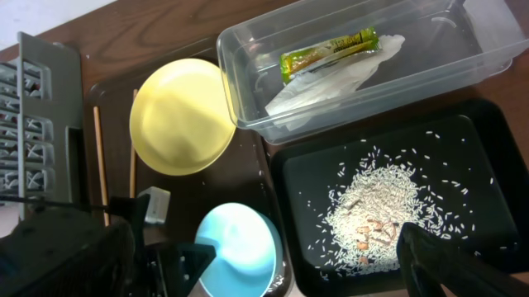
To point the jaws dead-on at the yellow-green wrapper seen at column 362, row 41, how much should they move horizontally and vertically in the gripper's frame, in centimeters? Roughly is fine. Digits only. Count right and up as positive.
Answer:
(13, 5)
Fingertips to the black tray seen at column 483, row 157, what's the distance, in centimeters? Roughly is fine. Digits only.
Answer:
35
What forward distance along the approach axis separates the fingertips from the yellow-green wrapper seen at column 362, row 41, in centimeters? Roughly is fine. Digits only.
Answer:
31
